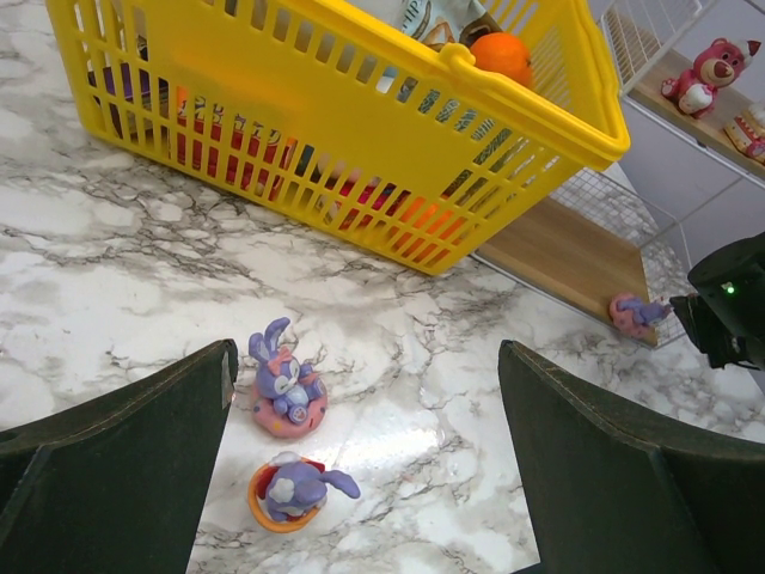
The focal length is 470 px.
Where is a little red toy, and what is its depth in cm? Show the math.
Location: (726, 59)
Opposite edges: (696, 56), (729, 84)
Apparent size = √((729 − 696)² + (84 − 56)²) = 43 px
Physical size ≈ 3.6 cm
Distance = focal length × physical size / apparent size = 470 × 3.6 / 43 = 39.3 cm
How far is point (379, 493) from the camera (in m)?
0.380
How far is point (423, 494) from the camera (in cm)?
39.5
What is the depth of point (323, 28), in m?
0.297
